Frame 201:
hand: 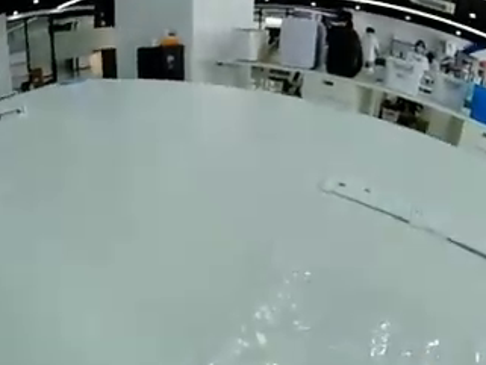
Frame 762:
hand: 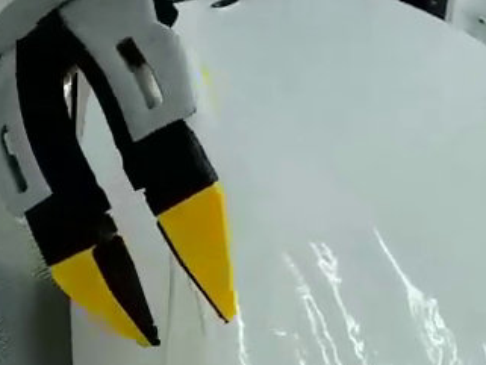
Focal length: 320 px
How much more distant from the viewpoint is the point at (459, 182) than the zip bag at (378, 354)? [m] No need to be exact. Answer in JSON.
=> {"result_m": 0.12}
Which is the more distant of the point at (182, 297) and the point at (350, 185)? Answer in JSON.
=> {"result": "point at (350, 185)"}
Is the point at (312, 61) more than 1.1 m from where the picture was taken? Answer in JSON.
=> {"result": false}
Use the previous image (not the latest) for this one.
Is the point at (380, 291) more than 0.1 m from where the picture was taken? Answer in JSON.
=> {"result": true}
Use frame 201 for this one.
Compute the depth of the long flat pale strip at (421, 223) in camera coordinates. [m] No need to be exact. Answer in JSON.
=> {"result_m": 0.36}
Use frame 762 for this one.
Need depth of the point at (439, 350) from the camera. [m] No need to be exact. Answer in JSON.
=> {"result_m": 0.16}
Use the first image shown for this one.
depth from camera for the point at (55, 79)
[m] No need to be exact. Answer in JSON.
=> {"result_m": 5.27}
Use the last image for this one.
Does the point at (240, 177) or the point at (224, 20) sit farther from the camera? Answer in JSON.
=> {"result": "point at (224, 20)"}
